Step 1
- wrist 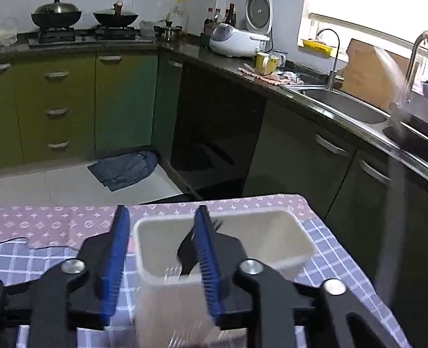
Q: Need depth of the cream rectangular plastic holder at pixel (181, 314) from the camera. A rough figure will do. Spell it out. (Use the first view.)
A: Twenty-one centimetres.
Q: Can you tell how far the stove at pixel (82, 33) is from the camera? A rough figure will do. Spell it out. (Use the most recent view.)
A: One hundred forty-eight centimetres.
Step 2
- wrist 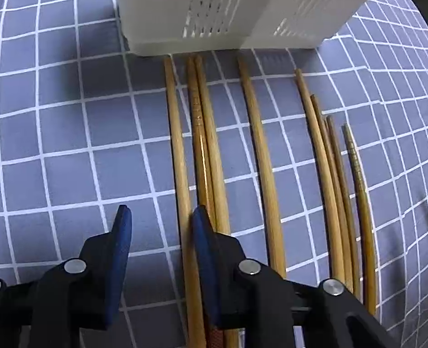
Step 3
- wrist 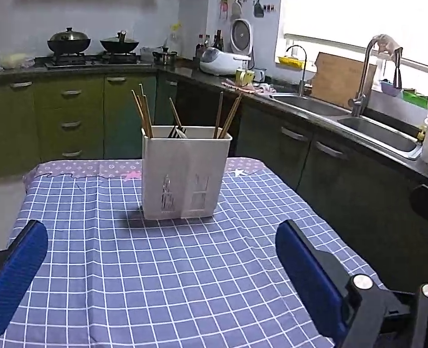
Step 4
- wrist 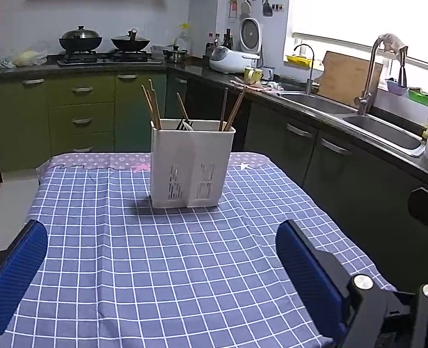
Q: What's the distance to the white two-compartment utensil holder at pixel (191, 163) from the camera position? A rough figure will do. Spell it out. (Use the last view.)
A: Forty-nine centimetres.
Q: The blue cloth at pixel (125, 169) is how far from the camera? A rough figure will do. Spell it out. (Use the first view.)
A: One hundred seventy-five centimetres.
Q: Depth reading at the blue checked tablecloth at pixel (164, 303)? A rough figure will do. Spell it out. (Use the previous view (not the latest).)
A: Thirty-three centimetres.
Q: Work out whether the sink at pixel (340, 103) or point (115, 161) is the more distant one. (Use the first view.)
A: Point (115, 161).
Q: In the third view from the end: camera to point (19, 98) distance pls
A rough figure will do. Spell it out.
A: Twelve centimetres.
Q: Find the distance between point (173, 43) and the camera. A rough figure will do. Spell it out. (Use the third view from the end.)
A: Fourteen centimetres.
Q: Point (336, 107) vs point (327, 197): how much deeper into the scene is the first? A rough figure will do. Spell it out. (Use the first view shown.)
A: Eighteen centimetres.
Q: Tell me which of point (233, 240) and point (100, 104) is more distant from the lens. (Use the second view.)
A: Point (100, 104).
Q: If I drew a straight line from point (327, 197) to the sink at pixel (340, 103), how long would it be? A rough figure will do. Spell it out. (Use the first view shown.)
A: Forty-six centimetres.
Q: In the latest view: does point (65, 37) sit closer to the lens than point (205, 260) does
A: No.
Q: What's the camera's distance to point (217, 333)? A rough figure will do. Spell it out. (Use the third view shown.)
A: Thirty-one centimetres.
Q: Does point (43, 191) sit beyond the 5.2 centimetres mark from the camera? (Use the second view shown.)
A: Yes.
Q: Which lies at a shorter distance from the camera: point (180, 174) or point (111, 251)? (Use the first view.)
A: Point (111, 251).
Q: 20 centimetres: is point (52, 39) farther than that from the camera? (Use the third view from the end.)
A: No.
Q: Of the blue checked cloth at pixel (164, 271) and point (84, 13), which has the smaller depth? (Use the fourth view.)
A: The blue checked cloth at pixel (164, 271).
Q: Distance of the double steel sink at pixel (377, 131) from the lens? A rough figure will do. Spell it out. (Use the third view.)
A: One hundred thirteen centimetres.
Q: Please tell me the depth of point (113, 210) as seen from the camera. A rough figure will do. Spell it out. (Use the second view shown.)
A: Thirteen centimetres.
